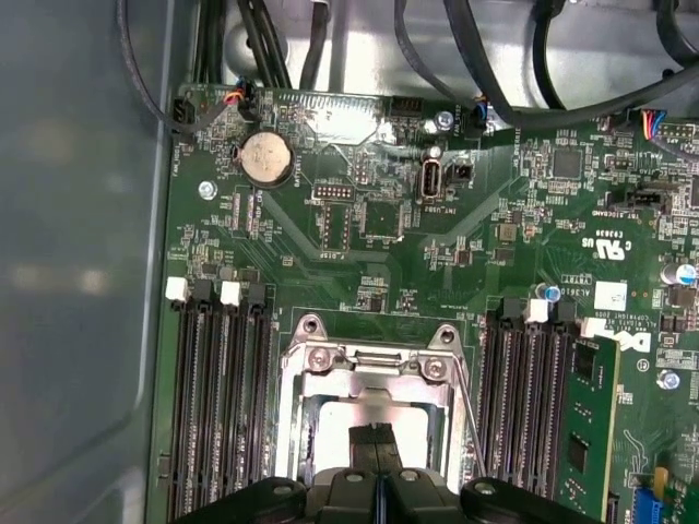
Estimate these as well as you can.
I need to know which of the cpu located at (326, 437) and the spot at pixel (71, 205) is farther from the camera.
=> My answer is the cpu located at (326, 437).
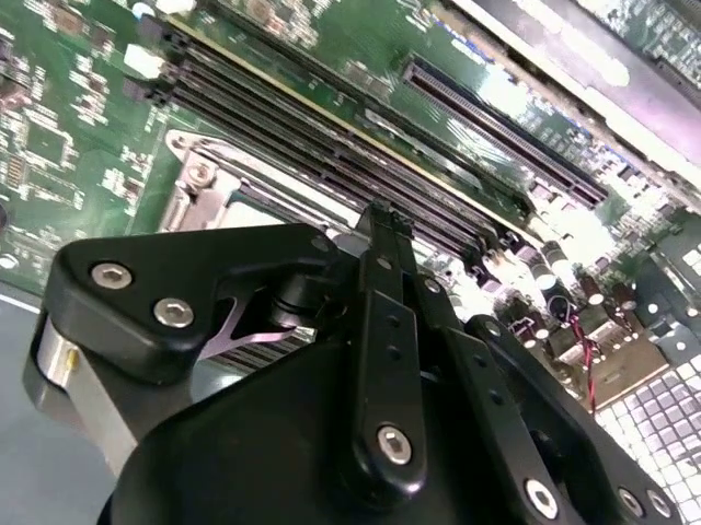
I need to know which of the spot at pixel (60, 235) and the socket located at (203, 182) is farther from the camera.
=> My answer is the spot at pixel (60, 235).
